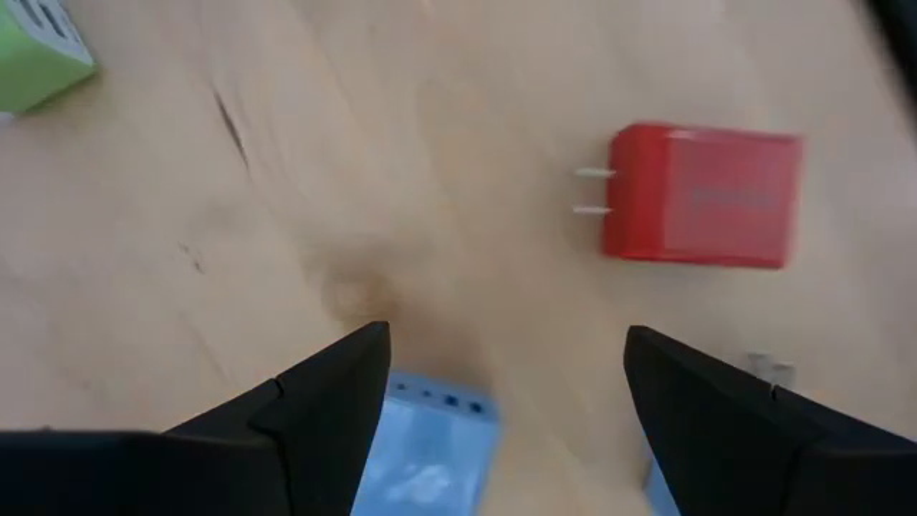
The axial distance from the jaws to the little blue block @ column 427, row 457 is 26 millimeters.
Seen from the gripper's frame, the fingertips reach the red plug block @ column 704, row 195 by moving 68 millimeters right, 25 millimeters up and 52 millimeters forward.
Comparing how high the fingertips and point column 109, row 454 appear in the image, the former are higher.
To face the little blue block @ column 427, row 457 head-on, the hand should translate 22 millimeters left and 58 millimeters down.
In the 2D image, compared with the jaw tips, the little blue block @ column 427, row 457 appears lower.
